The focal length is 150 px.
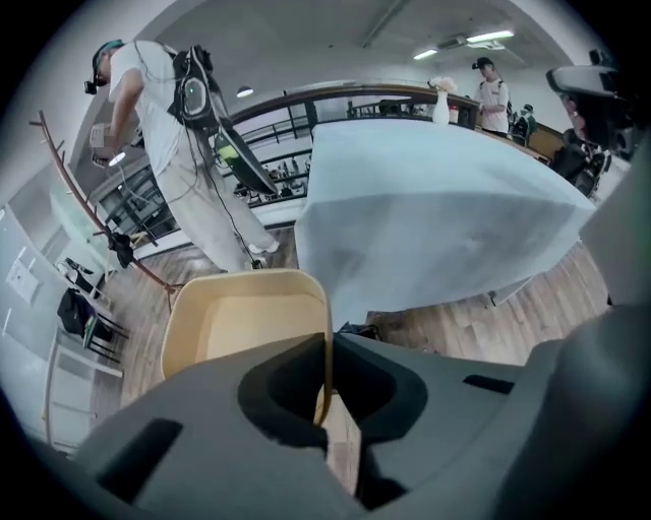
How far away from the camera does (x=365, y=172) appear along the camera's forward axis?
0.133 meters

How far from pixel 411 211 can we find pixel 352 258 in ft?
0.222

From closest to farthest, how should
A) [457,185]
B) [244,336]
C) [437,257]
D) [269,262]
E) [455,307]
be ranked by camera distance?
[457,185] < [244,336] < [437,257] < [455,307] < [269,262]

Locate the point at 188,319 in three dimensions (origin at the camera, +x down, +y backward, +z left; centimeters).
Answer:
(6.9, -13.4, 15.4)

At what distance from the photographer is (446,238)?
5.32 inches

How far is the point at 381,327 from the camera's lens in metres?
0.704

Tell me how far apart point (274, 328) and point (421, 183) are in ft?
0.603

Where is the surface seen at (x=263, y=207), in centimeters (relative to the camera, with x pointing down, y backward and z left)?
(-50.2, -139.9, 59.0)

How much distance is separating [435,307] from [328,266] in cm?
83.3

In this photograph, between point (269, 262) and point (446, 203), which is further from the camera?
point (269, 262)

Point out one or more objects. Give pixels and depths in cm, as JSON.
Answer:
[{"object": "yellow container", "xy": [239, 325], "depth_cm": 13.9}]

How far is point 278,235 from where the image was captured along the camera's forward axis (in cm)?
131.9

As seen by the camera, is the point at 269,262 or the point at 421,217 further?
the point at 269,262

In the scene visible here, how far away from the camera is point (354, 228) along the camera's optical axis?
4.83 inches

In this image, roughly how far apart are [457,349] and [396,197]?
34.52 inches

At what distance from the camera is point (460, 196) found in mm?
102

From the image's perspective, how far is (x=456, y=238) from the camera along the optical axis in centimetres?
13.6

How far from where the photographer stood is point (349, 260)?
0.489 ft
